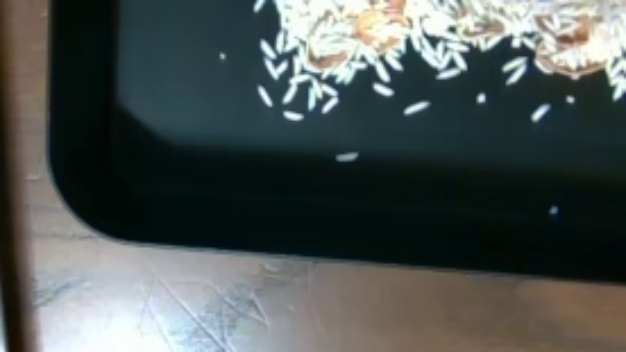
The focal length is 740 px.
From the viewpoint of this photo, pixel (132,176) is 23.3 centimetres away.
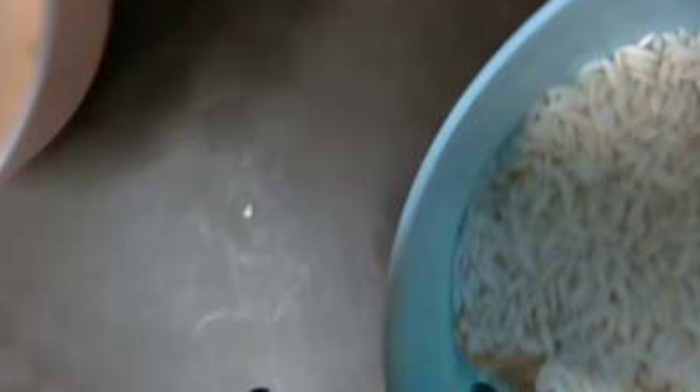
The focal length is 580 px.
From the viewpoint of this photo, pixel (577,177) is 10.8 centimetres away.
